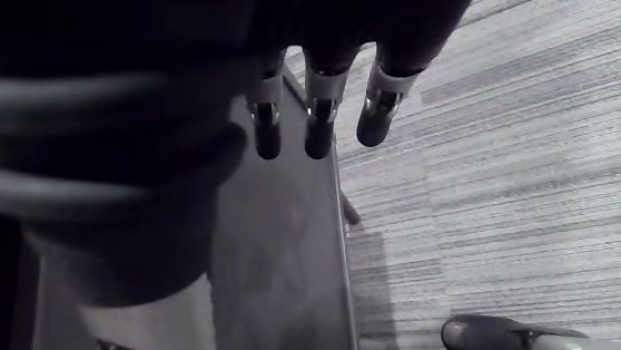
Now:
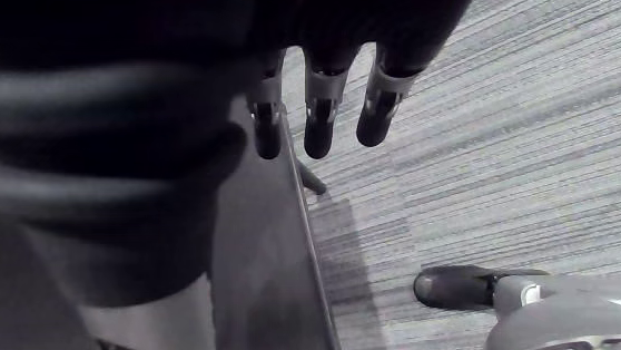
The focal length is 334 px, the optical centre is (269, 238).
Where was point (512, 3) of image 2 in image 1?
[569, 62]
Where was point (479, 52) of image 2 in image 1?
[531, 105]
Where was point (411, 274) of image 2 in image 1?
[439, 318]
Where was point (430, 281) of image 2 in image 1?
[460, 328]
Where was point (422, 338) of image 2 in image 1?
out of view
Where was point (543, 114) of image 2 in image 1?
[593, 173]
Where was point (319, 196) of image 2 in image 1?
[352, 226]
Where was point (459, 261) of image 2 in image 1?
[491, 311]
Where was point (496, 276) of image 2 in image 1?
[532, 333]
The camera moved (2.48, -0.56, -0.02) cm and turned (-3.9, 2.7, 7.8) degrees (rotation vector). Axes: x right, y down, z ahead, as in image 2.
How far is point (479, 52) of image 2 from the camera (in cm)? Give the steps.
In image 1: (531, 105)
Lens distortion: small
Corrected for the turn = (531, 105) rotated by (3.9, -2.7, -7.8) degrees = (493, 49)
Disparity in x = 493 − 479 = 14 px
Pixels from centre = 493 − 269 = 224 px
Depth = (focal length × move right − pixels from centre × move ahead) / disparity = (334 × 2.48 − 224 × (-0.02)) / 14 = (828.32 − (-4.48)) / 14 = 832.8 / 14 = 59.5 cm
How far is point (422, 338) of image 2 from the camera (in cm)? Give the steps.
In image 1: out of view, so can't triangulate
Depth by eye ≈ 56.2 cm
